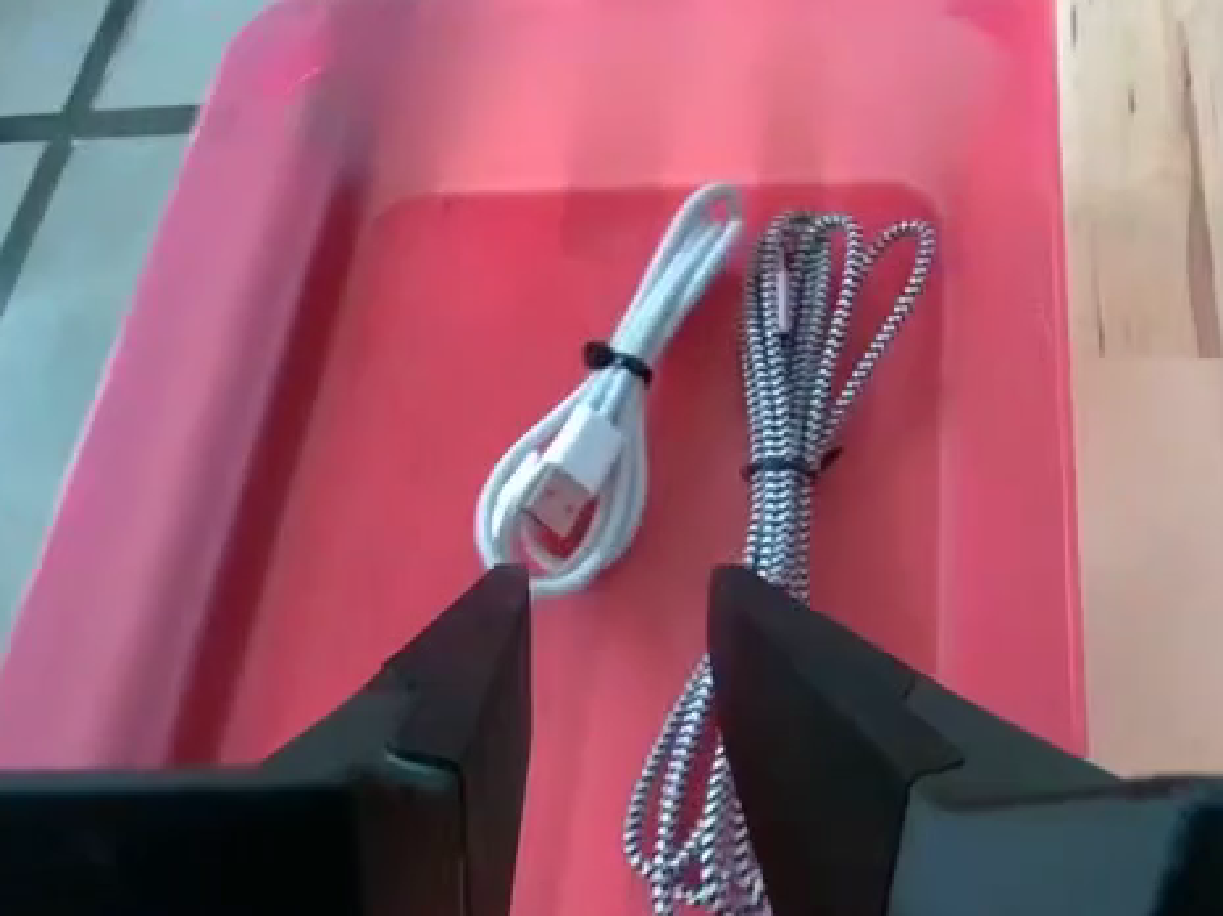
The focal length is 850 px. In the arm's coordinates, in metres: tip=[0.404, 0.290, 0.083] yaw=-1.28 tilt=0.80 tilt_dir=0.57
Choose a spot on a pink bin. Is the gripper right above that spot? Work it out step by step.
Pink bin: pixel (461, 135)
Where the gripper would land: (724, 701)
Gap right in the picture ≈ -0.057 m
Gap up in the picture ≈ 0.154 m
Picture right, in the arm's axes = (cos(yaw), sin(yaw)) = (cos(-1.28), sin(-1.28)) = (0.287, -0.958)
Picture up, in the arm's axes = (-sin(yaw), cos(yaw)) = (0.958, 0.287)
Move = gap right · picture right + gap up · picture up = -0.057 · (0.287, -0.958) + 0.154 · (0.958, 0.287) = (0.131, 0.099) m
Goal = tip + move = (0.404, 0.290) + (0.131, 0.099) = (0.535, 0.389) m
Length of the move = √(0.131² + 0.099²) = 0.164 m
Lined up (within 0.02 m)? 0.164 ≥ 0.02, so no
